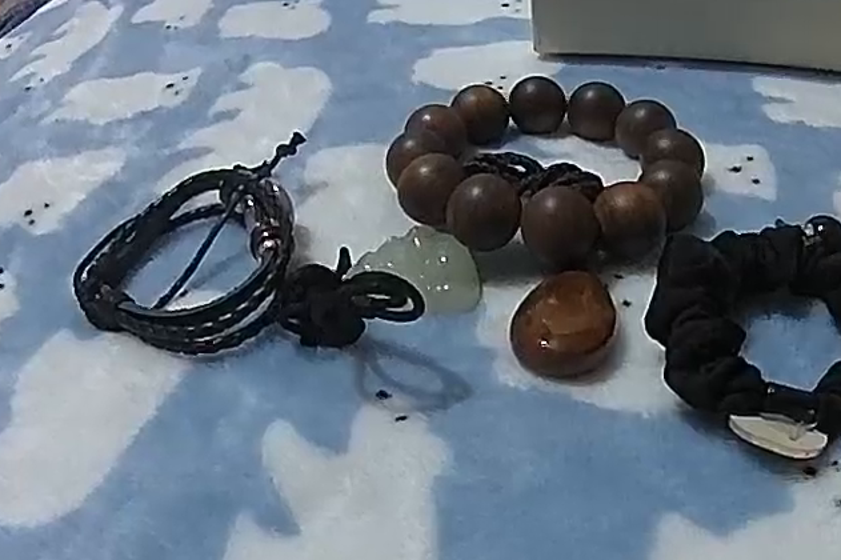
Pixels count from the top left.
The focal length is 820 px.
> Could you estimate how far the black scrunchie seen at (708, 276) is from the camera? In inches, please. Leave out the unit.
7.2
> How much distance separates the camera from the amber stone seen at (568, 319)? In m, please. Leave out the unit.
0.187
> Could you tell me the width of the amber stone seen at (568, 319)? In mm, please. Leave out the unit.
26
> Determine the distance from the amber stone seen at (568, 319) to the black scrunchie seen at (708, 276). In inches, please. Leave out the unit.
1.3
